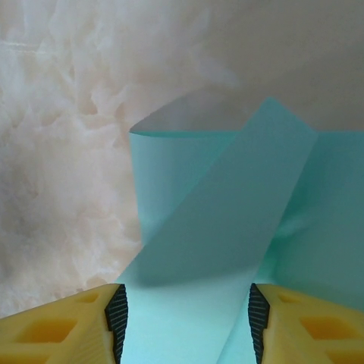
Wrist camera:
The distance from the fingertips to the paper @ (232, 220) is 2.8cm.
